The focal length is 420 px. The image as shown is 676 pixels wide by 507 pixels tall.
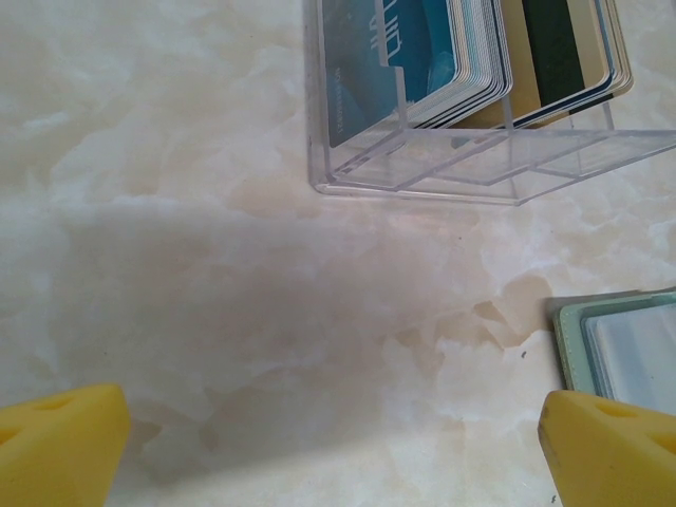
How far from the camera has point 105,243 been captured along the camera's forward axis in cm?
13.7

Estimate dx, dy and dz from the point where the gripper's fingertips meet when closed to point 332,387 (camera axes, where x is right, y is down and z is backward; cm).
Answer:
(0.0, 1.1, -5.2)

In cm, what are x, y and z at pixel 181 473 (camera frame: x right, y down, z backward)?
(-4.6, 6.7, -12.8)

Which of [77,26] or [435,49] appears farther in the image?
[77,26]

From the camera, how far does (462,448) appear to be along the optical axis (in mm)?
153

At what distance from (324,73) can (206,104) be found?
50 millimetres

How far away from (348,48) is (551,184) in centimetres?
11.3

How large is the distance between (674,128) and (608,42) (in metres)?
0.14

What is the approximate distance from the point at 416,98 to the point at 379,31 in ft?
0.11

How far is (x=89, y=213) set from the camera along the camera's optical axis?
138 mm

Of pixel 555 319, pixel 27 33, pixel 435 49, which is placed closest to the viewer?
pixel 435 49

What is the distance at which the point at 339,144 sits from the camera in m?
0.15

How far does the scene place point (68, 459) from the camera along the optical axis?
0.07 metres

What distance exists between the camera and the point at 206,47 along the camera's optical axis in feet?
0.54

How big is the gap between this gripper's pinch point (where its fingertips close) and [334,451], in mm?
57

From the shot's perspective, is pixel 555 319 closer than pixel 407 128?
No

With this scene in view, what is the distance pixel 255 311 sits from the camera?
5.70 inches

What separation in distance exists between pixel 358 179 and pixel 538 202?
0.09 meters

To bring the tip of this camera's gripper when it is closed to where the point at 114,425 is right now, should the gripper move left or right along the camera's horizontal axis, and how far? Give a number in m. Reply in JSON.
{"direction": "left", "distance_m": 0.048}

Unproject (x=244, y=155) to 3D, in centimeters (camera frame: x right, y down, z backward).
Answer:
(-3.3, -3.8, -15.7)

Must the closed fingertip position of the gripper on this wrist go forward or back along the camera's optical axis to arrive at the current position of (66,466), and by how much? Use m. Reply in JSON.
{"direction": "back", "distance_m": 0.020}

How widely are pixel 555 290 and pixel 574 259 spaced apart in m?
0.02

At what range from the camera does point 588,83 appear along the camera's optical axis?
0.408 ft

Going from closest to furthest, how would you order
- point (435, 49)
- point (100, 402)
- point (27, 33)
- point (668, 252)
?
point (100, 402), point (435, 49), point (27, 33), point (668, 252)

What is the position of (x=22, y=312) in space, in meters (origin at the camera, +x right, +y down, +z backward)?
(-0.095, 0.017, -0.126)

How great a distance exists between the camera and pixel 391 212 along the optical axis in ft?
0.55

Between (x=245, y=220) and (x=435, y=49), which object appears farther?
(x=245, y=220)
